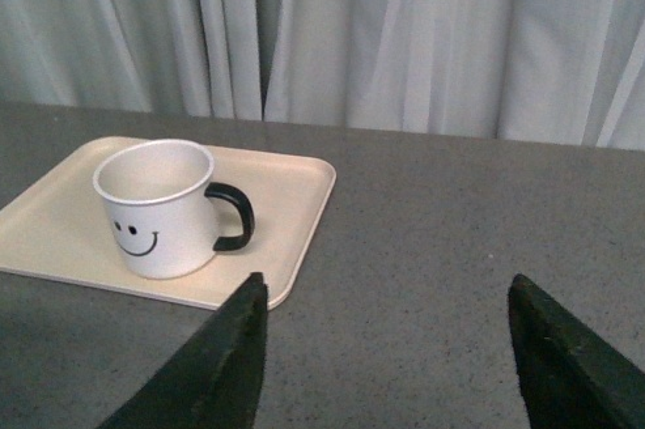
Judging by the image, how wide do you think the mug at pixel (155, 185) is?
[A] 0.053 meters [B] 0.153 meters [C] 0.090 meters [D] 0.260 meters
C
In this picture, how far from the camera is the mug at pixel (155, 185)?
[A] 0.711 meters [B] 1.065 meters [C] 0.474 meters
C
